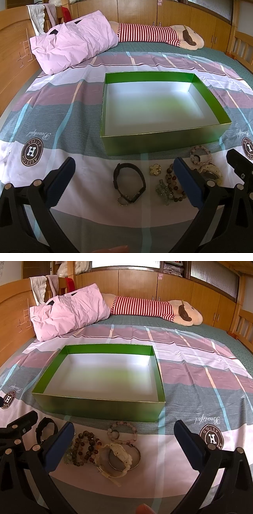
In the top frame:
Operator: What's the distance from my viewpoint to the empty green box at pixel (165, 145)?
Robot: 222 millimeters.
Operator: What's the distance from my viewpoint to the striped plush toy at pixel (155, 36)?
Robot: 774 millimeters.
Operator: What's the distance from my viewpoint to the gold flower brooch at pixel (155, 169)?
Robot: 213 millimeters.
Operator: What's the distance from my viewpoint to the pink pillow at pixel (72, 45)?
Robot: 472 millimeters.
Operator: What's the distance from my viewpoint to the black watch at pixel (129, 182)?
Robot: 204 millimeters.
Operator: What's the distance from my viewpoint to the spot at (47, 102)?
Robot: 348 millimeters.
